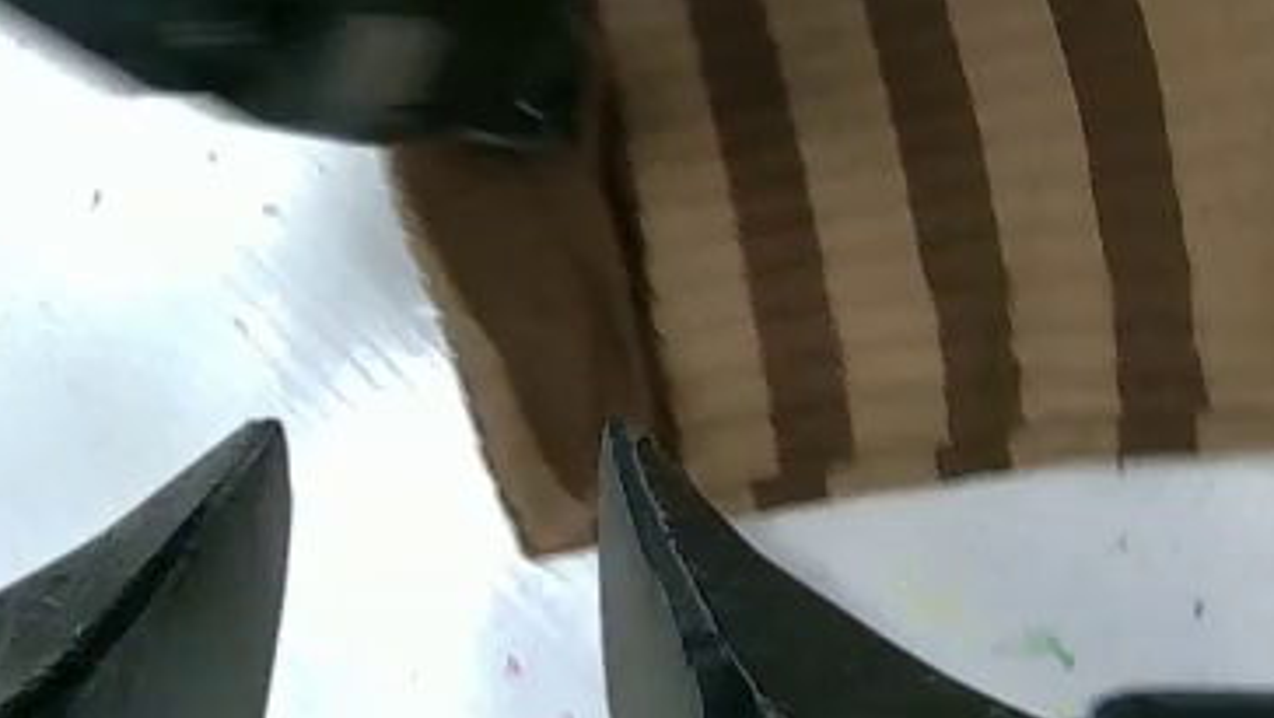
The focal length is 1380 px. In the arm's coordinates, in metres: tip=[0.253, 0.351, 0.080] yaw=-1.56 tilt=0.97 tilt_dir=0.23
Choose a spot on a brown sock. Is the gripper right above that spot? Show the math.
Brown sock: pixel (1163, 145)
Spot straight below the gripper: (573, 441)
Error right in the picture: about 0.081 m
Error up in the picture: about 0.041 m
Picture right, in the arm's axes = (cos(yaw), sin(yaw)) = (cos(-1.56), sin(-1.56)) = (0.011, -1.000)
Picture up, in the arm's axes = (-sin(yaw), cos(yaw)) = (1.000, 0.011)
Move = error right * picture right + error up * picture up = 0.081 * (0.011, -1.000) + 0.041 * (1.000, 0.011) = (0.042, -0.081) m
Goal = tip + move = (0.253, 0.351) + (0.042, -0.081) = (0.295, 0.270) m
Distance to move = sqrt(0.042^2 + (-0.081)^2) = 0.091 m
Lined up (within 0.02 m)? 0.091 >= 0.02, so no
